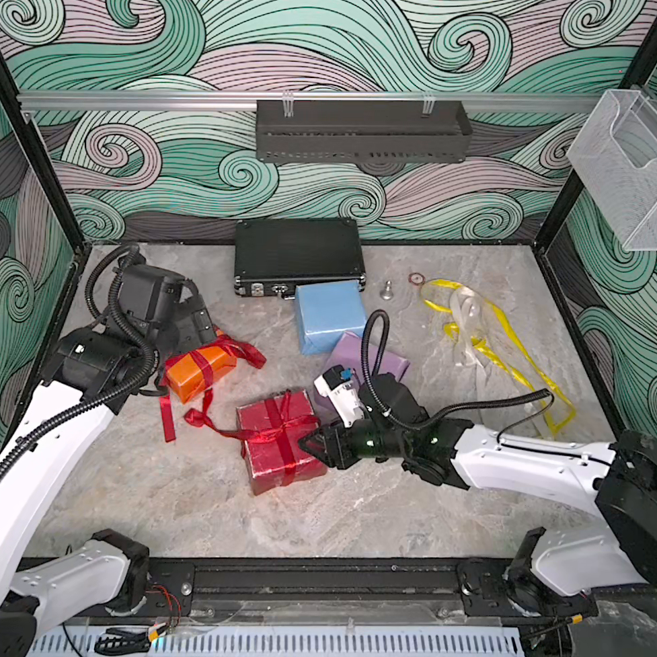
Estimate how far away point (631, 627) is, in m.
0.716
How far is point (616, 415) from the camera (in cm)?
99.2
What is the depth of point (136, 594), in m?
0.666
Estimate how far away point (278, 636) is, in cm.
71.6
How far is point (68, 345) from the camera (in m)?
0.478
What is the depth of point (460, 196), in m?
1.183
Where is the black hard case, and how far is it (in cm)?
(284, 255), 116.1 cm
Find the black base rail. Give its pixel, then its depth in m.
(210, 578), 0.775 m
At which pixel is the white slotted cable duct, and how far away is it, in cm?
(429, 642), 70.8 cm
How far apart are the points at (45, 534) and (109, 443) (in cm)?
17.0
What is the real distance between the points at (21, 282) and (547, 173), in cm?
119.6
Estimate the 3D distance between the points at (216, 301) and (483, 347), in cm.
59.4
